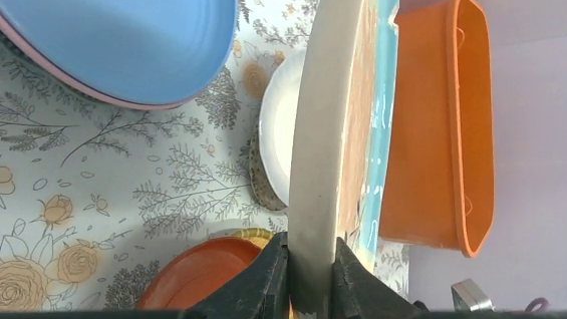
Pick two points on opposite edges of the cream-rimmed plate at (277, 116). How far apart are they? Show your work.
Actual size ≈ 12.8 cm
Edges: (271, 186), (285, 59)
Size in pixels = √((285 - 271)² + (186 - 59)²) = 128 px
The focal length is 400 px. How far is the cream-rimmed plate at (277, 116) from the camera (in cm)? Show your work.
Distance from the camera = focal length × actual size / size in pixels = 400 × 12.8 / 128 = 40.0 cm
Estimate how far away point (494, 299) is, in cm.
79.9
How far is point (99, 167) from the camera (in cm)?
28.3
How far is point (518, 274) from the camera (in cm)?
77.8
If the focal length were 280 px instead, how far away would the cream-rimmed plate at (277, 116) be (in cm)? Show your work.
Distance from the camera = focal length × actual size / size in pixels = 280 × 12.8 / 128 = 28.0 cm
